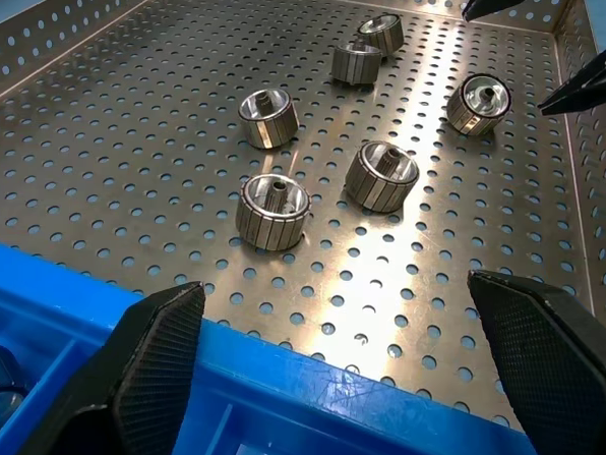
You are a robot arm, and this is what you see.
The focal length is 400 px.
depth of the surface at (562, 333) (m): 0.069
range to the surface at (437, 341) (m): 0.183
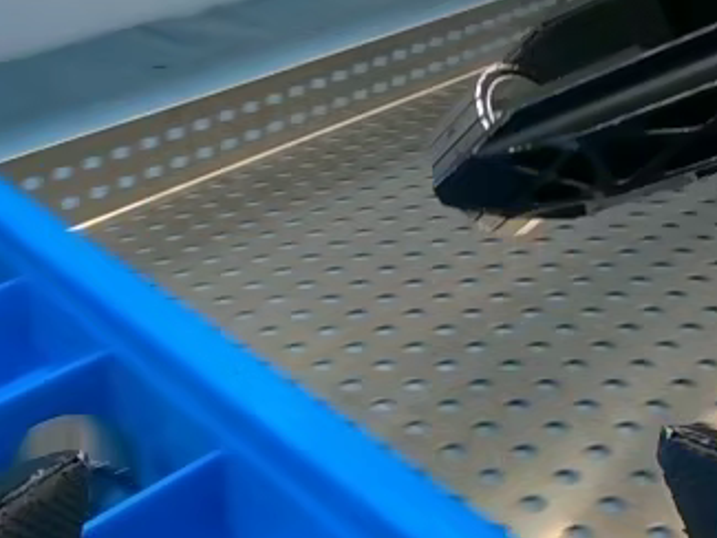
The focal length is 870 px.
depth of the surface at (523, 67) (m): 0.210
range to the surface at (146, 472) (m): 0.236
